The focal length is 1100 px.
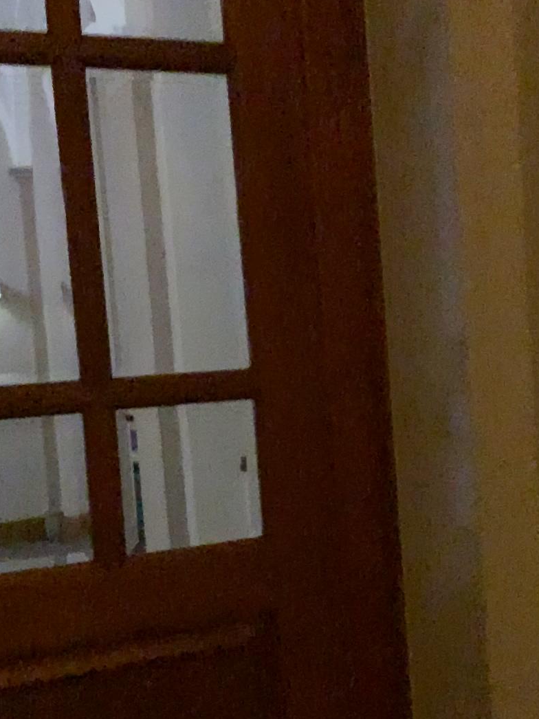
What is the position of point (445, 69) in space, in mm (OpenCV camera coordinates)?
(351, -575, 2190)

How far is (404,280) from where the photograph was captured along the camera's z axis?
2.35 meters

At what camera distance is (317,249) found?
2426mm

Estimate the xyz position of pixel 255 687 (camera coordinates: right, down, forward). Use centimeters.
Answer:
(-3, 72, 239)

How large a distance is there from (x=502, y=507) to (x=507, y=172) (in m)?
0.67

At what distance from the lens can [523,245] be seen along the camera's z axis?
2156 mm

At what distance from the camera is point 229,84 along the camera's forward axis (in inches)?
95.4

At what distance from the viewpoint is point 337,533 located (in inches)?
95.9

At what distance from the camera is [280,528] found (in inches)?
94.5

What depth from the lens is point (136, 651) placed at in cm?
229

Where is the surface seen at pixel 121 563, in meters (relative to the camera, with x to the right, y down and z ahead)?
(-0.31, 0.43, 2.29)

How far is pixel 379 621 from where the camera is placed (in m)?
2.45

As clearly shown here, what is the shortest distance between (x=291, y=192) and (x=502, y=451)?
730 mm

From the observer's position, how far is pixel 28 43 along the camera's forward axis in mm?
2225

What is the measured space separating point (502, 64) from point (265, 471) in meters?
0.98
